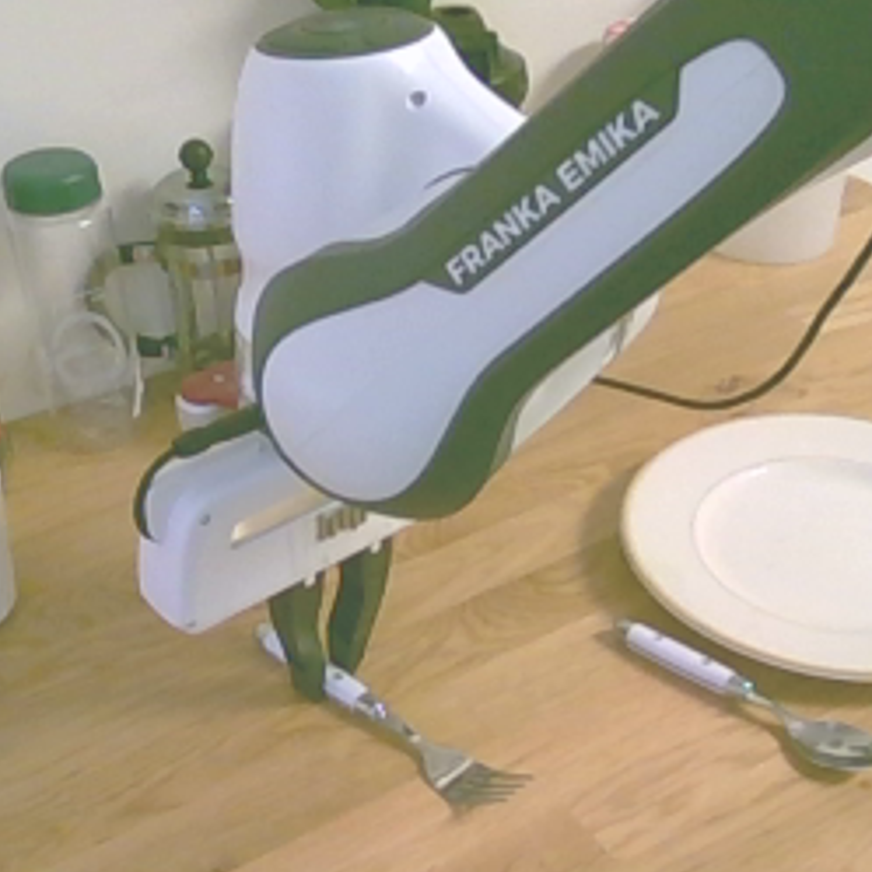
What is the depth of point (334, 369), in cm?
43.6
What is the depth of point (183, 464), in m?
0.57
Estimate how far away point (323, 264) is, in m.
0.44
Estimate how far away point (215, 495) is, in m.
0.58
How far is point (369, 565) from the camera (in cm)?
69.1
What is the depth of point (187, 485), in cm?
58.1
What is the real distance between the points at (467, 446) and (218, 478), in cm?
18.1
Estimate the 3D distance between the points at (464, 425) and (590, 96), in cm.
10.9
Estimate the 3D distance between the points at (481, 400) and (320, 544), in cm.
23.5
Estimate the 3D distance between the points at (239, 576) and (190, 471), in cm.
5.9
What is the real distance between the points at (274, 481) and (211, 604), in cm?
6.3
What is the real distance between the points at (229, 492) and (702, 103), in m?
0.29
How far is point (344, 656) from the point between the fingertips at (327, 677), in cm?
1.5
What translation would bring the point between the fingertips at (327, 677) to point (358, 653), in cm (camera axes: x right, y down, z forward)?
1.8, -1.4, -1.1
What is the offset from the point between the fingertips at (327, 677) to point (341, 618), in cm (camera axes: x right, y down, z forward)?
0.9, -3.3, -1.5
